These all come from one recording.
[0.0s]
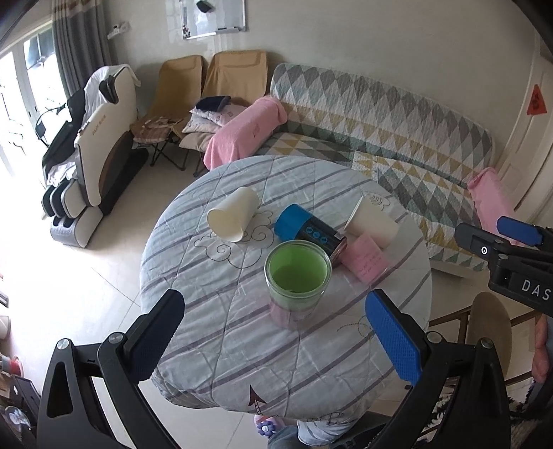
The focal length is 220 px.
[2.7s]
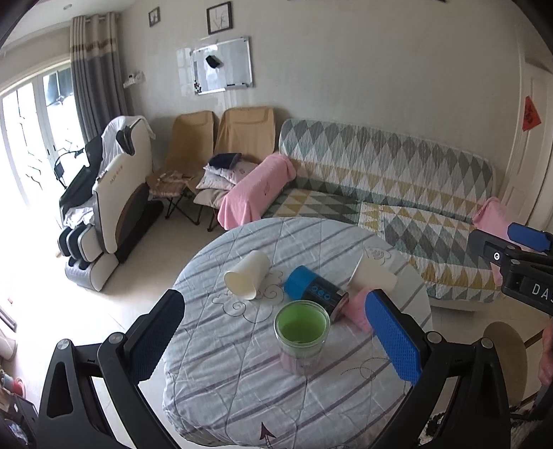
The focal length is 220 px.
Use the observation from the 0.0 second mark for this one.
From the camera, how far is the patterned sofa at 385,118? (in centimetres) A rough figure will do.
108 cm
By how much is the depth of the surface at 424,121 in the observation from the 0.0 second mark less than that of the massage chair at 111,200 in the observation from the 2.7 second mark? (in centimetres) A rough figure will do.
25 cm
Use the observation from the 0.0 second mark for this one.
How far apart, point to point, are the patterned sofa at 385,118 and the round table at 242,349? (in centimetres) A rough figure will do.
134 cm
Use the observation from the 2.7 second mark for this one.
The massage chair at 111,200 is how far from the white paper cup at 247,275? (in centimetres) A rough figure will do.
145 cm
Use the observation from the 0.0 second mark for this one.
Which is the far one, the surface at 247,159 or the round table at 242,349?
the surface at 247,159
